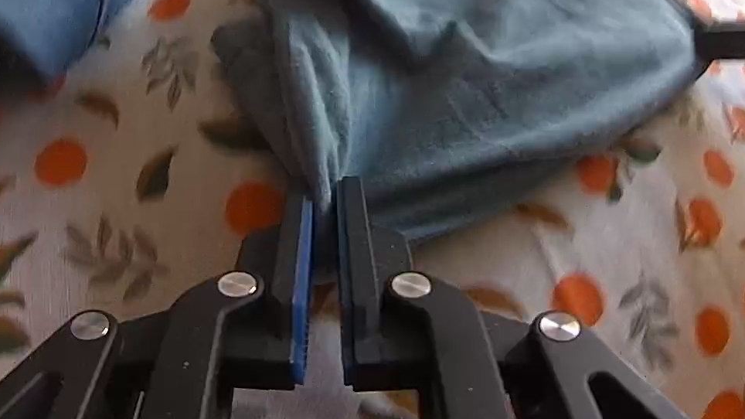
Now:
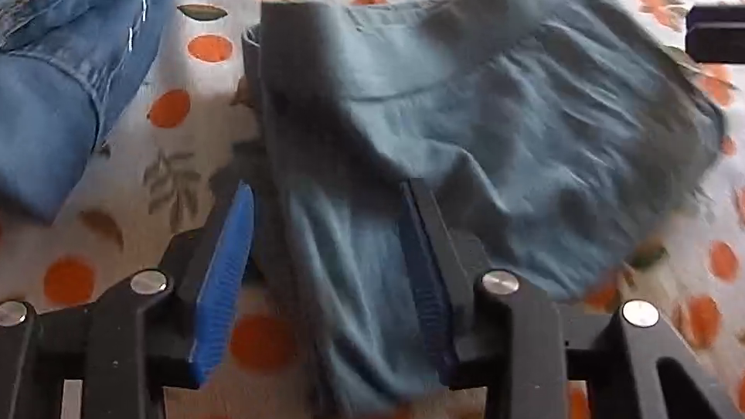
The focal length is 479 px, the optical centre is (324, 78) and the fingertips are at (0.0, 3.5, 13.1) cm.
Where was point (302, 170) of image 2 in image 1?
[301, 8]
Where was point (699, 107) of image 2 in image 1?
[684, 16]
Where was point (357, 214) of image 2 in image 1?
[353, 54]
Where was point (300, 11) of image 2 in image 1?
out of view
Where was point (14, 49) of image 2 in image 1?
out of view
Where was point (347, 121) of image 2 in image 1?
out of view
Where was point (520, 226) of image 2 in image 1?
[512, 86]
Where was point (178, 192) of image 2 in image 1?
[177, 73]
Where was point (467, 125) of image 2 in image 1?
[458, 4]
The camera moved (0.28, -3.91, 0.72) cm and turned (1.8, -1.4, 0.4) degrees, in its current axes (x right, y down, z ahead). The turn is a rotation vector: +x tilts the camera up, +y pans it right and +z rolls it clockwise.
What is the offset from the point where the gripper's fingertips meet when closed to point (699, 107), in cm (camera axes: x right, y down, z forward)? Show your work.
Match in image 1: (684, 16)
Lens distortion: too large to triangulate
Depth by eye ≈ 17.5 cm
Right of the camera ≈ 17.7 cm
Down from the camera ≈ 1.4 cm
From the fingertips = (right, down, depth) − fingertips = (17.7, 1.4, 17.5) − (0.0, 3.5, 13.1) = (17.7, -2.1, 4.4) cm
Is that point where the fingertips would close? no
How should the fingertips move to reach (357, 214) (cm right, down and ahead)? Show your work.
Match in image 1: (353, 54)
Lens distortion: small
With the camera's turn undone = (353, 54) rotated by (-1.8, 1.4, -0.4) degrees = (365, 69)
Shift in y = 69 − 214 = -145 px
Pixels from centre = 69 − 78 = -9 px
Depth = (focal length × move down − pixels from centre × move ahead) ÷ shift = (479 × (-3.91) − (-9) × 0.72) ÷ (-145) = (-1872.89 − (-6.48)) ÷ (-145) = -1866.41 ÷ (-145) = 12.9 cm
Right of the camera ≈ 0.9 cm
Down from the camera ≈ 3.8 cm
From the fingertips = (right, down, depth) − fingertips = (0.9, 3.8, 12.9) − (0.0, 3.5, 13.1) = (0.9, 0.3, -0.2) cm
Is that point where the fingertips would close? yes
